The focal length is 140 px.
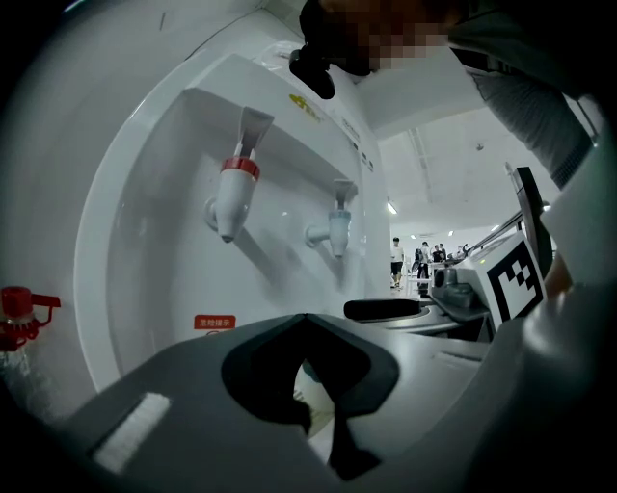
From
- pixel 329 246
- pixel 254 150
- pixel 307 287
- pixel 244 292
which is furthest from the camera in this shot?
pixel 329 246

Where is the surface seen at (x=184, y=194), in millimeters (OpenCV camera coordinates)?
(-92, -39, 86)

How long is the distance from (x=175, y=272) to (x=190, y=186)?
0.065m

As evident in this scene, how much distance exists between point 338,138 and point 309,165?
0.081 m

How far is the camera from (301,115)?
0.131 metres

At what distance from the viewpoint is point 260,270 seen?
5.15 inches

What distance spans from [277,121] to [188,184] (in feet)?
0.310

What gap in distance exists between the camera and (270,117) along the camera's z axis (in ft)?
0.219

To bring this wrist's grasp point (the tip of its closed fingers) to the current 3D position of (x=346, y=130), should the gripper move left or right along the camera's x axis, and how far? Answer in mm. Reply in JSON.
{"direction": "right", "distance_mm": 267}

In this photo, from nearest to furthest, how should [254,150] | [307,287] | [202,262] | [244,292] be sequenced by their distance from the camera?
[254,150], [202,262], [244,292], [307,287]

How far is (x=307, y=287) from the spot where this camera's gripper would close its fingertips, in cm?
6.3

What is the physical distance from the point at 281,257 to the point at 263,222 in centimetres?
4.0

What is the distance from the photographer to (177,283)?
8.2 centimetres

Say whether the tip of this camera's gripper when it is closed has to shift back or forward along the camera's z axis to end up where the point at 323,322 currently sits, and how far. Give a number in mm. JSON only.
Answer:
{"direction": "back", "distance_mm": 23}

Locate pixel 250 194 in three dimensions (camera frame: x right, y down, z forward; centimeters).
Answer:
(-3.3, -3.0, 7.7)

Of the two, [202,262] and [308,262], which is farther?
[308,262]

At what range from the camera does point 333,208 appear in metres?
0.217

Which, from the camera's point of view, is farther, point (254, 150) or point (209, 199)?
point (209, 199)

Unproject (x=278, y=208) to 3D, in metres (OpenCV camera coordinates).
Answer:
(-0.031, -0.040, 0.147)

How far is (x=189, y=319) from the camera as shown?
84mm

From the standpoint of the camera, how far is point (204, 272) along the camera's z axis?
0.096 metres

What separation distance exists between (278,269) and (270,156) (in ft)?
0.396

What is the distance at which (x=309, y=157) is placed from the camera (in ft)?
0.485

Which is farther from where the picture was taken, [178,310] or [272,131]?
[272,131]

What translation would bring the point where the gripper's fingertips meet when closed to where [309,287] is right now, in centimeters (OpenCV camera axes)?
(-0.5, -0.3, 6.5)

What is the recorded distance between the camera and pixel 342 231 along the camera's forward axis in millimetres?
144

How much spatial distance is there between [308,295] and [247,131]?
168mm
